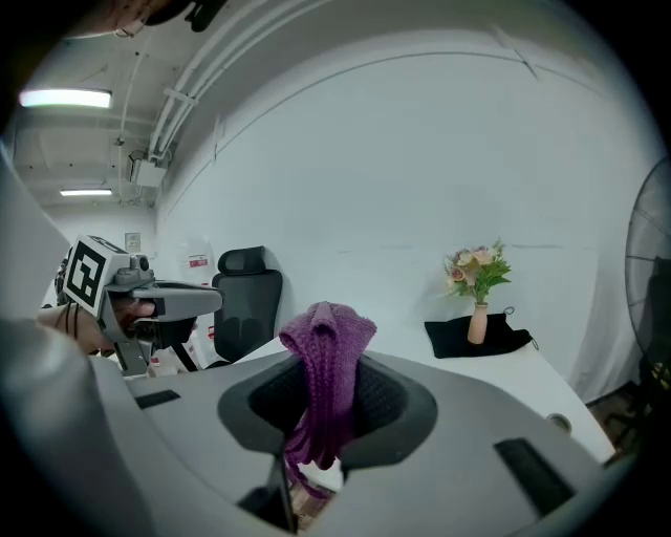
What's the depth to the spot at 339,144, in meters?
About 0.645 m
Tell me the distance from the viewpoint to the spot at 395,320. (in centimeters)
About 64.5 cm
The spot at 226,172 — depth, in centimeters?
About 104.7 cm
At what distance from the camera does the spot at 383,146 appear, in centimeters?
About 56.7 cm
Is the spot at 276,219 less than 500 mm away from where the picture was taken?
No
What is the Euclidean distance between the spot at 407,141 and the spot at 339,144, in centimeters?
About 31.5 cm
